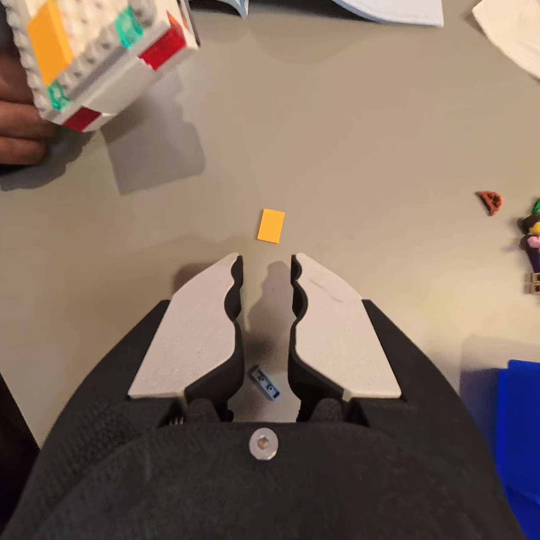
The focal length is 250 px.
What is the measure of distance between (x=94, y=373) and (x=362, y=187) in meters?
0.198

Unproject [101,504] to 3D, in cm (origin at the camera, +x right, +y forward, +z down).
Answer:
(-2.9, 4.2, 4.0)

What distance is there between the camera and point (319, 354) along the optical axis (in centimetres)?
7.3

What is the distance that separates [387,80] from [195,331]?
0.835ft

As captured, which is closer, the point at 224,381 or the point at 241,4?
the point at 224,381

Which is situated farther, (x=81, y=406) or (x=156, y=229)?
(x=156, y=229)

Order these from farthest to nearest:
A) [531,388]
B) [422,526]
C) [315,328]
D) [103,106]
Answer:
[531,388]
[103,106]
[315,328]
[422,526]

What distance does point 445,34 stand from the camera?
8.65 inches

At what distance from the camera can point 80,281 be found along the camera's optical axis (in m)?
0.178

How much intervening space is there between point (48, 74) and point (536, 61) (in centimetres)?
34.6

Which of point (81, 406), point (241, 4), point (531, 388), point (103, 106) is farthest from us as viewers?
point (241, 4)

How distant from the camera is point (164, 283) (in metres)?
0.179

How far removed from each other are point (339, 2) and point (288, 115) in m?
0.101

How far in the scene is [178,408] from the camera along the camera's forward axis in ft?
0.205

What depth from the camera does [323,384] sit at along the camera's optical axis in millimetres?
65

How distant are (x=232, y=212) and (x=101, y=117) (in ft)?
0.310

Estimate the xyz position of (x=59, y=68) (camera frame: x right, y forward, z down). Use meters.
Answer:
(-0.078, 0.093, -0.075)

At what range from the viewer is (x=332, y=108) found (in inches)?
8.10

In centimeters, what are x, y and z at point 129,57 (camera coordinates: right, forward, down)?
(-4.8, 8.6, -7.3)

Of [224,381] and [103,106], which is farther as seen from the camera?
[103,106]

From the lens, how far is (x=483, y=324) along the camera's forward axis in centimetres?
17.8

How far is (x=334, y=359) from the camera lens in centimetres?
7.1

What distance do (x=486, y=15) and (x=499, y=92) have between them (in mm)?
70
